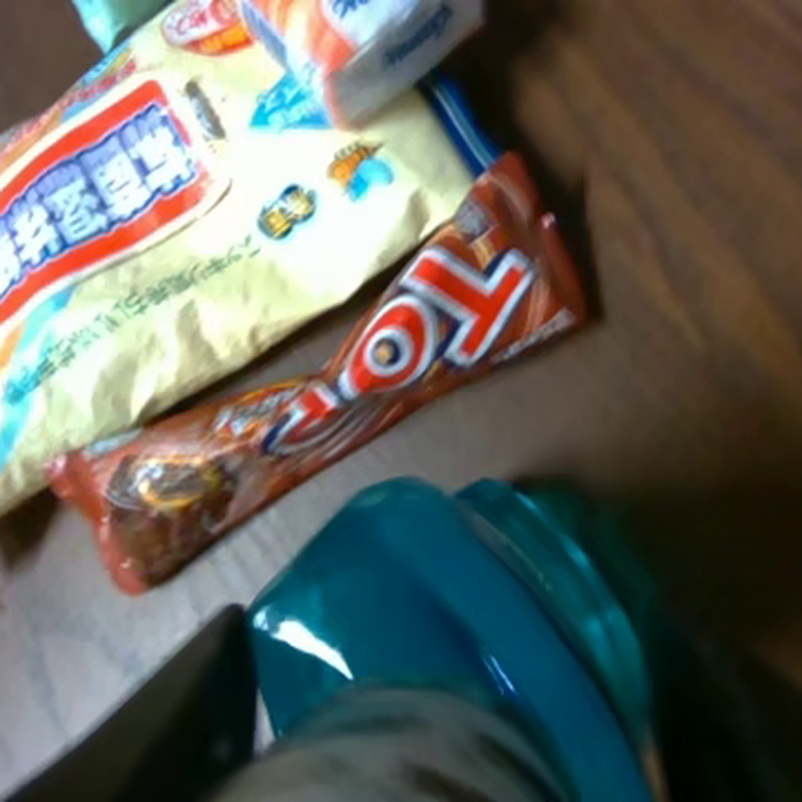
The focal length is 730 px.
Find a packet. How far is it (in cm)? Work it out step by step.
Position in the image: (168, 219)
Opposite edges: (44, 112), (226, 371)
Size in the image = sqrt((226 - 44)^2 + (371 - 112)^2) = 317 px
Actual size ≈ 10.2 cm
Depth = focal length * actual size / size in the image = 730 * 10.2 / 317 = 23.5 cm
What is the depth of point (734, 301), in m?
0.202
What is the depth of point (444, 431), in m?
0.218
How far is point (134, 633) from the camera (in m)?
0.234
